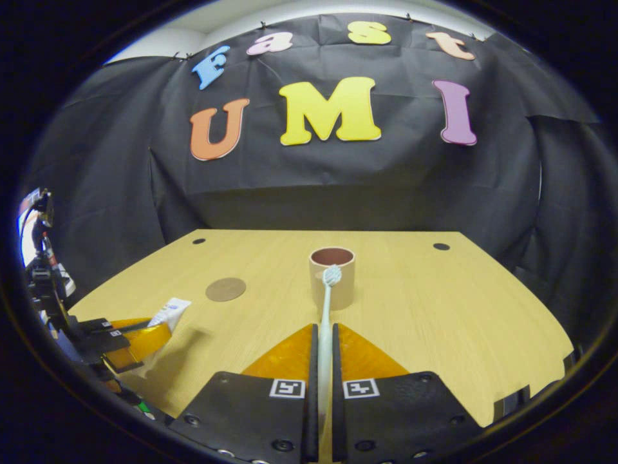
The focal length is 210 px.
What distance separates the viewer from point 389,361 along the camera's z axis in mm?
80

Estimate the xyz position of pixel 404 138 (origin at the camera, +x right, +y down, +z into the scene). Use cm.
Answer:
(30.6, -35.2, 56.4)

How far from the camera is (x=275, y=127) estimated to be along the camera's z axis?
26.66 inches

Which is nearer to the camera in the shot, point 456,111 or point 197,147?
point 456,111

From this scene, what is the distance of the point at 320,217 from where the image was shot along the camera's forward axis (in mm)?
724

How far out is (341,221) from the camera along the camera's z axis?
713 millimetres

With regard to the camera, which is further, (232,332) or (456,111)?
(456,111)

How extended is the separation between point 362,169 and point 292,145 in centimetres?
26.4

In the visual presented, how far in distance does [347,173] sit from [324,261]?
1.343 feet

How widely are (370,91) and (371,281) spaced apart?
714 mm

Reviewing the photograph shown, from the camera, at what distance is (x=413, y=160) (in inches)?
22.72

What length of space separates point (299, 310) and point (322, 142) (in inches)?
23.66

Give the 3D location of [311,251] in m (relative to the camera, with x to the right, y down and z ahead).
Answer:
(0.006, 0.059, 0.570)

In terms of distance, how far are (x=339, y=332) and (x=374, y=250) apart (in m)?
0.445

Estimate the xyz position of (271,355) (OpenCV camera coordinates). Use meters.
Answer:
(-0.022, 0.075, 0.093)

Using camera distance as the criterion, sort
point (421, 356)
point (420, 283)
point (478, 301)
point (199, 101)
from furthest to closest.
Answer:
point (199, 101) > point (420, 283) > point (478, 301) > point (421, 356)

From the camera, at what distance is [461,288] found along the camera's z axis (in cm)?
31.8

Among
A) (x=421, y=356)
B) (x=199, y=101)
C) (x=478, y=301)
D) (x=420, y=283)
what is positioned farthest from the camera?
(x=199, y=101)

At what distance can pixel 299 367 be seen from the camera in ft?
0.264

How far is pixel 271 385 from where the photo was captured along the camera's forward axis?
6.0 centimetres

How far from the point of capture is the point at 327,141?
64.9 cm

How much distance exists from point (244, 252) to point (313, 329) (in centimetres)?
50.2

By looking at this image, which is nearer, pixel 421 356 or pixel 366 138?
pixel 421 356
